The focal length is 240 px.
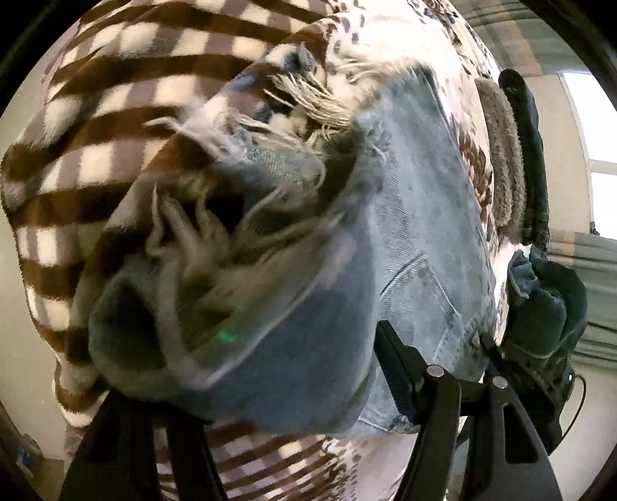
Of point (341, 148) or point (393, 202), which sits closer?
point (341, 148)

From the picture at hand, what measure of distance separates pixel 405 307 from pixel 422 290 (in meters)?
0.022

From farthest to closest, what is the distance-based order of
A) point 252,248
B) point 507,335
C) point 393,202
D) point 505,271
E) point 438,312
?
1. point 507,335
2. point 505,271
3. point 438,312
4. point 393,202
5. point 252,248

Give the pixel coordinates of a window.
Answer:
(594, 154)

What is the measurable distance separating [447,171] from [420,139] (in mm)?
45

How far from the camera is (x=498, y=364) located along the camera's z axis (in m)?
0.218

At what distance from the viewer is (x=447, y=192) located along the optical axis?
173mm

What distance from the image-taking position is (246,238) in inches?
3.44

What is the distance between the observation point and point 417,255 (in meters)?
0.154

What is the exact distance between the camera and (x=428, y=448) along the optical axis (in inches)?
1.67

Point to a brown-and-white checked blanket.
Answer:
[116,116]

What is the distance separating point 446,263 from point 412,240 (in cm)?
6.1

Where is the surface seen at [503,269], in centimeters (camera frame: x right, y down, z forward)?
(46.4, 2.0, 42.8)

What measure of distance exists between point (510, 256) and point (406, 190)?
58.4cm

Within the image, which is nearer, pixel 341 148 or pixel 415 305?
pixel 341 148

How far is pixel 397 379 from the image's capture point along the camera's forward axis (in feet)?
0.276

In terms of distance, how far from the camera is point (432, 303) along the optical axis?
0.174 m

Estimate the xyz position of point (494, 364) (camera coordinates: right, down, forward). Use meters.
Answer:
(0.251, 0.141, 0.226)

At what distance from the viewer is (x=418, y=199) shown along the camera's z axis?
0.150m
